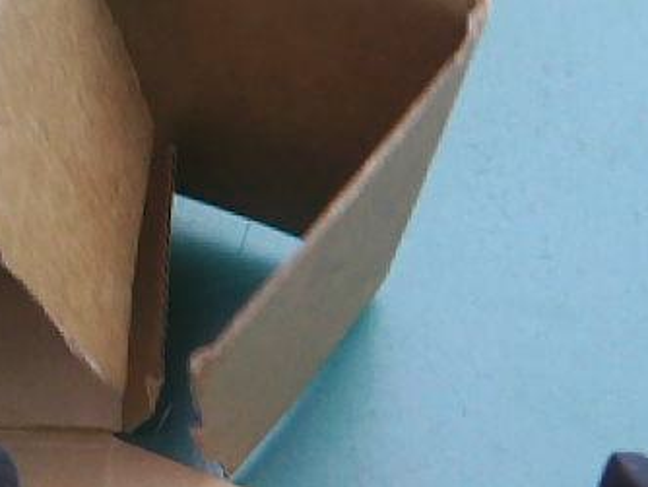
what depth is the surface at (583, 173) at
A) 0.637 meters
B) 0.968 meters
C) 0.419 meters
Answer:
C) 0.419 meters
what depth is the surface at (571, 30) at
A) 0.451 meters
B) 0.297 meters
Answer:
A) 0.451 meters
what depth is the surface at (495, 259) at
A) 0.399 meters
B) 0.238 meters
Answer:
A) 0.399 meters
what depth is the surface at (509, 385) at
A) 0.377 meters
B) 0.730 meters
C) 1.414 meters
Answer:
A) 0.377 meters
what depth is the surface at (534, 82) at
A) 0.073 meters
B) 0.241 meters
C) 0.437 meters
D) 0.132 meters
Answer:
C) 0.437 meters
what depth is the surface at (491, 185) at
A) 0.684 meters
B) 0.414 meters
C) 0.251 meters
Answer:
B) 0.414 meters
